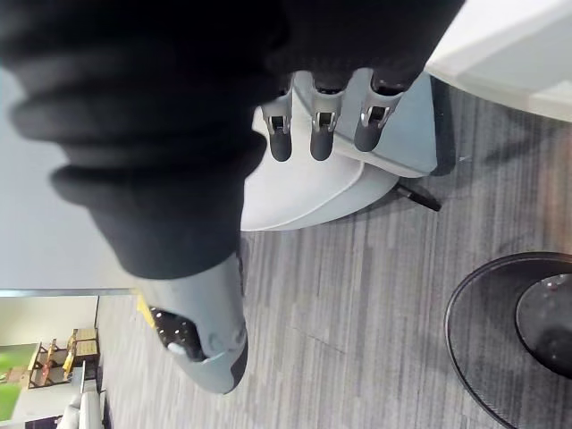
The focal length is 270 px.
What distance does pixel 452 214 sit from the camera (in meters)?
0.603

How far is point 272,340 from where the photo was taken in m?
1.063

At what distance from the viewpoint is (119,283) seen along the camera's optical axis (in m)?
1.379

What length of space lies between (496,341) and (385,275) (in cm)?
25.7

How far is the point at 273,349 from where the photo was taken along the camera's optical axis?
3.422 feet

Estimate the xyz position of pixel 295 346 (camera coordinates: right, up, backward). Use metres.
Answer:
(0.058, -0.430, -0.949)

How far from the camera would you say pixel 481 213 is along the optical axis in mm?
560

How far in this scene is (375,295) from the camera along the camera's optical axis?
28.63 inches

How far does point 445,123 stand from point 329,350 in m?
0.691

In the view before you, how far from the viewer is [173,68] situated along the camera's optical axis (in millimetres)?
43

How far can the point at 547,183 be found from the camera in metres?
0.482

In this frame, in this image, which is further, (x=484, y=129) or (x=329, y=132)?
(x=484, y=129)

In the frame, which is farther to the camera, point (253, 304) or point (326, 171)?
point (253, 304)

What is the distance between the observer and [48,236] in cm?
123.1

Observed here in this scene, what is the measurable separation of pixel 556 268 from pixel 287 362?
0.816 metres

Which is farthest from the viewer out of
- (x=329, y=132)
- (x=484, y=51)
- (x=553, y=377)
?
(x=553, y=377)

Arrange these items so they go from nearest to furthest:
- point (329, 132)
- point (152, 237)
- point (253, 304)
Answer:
point (152, 237), point (329, 132), point (253, 304)

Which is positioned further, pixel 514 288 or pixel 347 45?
pixel 514 288

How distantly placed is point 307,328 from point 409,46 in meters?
0.937

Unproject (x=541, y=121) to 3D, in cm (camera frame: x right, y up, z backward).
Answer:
(48.7, 19.1, -49.7)

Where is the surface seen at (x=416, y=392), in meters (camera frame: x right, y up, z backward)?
(0.312, -0.383, -0.610)

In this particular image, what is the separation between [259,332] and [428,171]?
0.900 meters

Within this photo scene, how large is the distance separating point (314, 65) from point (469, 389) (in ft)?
1.617
